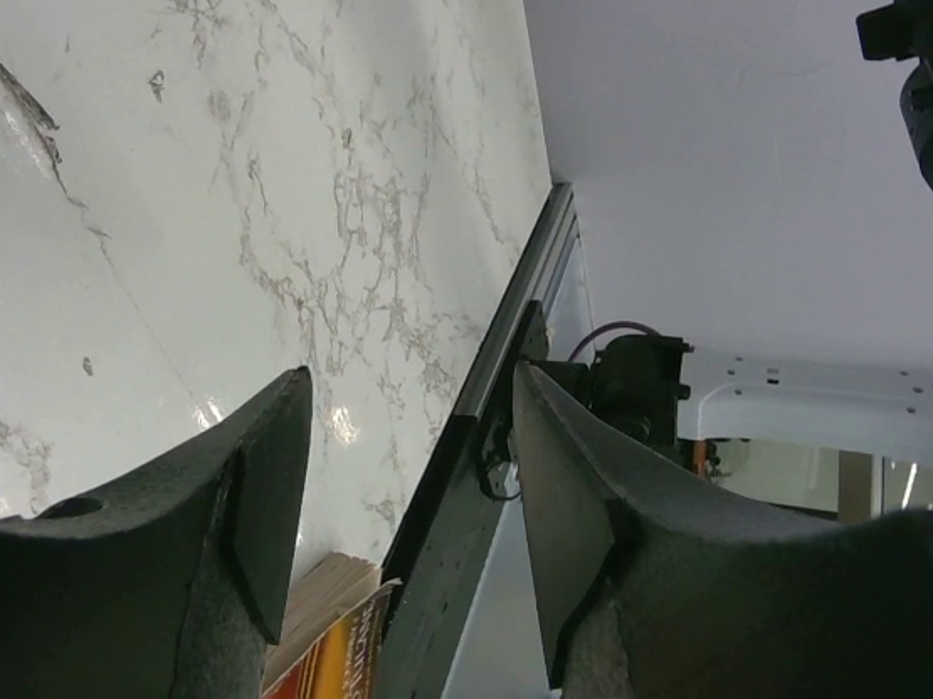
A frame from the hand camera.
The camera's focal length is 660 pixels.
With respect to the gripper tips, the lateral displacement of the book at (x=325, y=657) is 40 millimetres to the left.
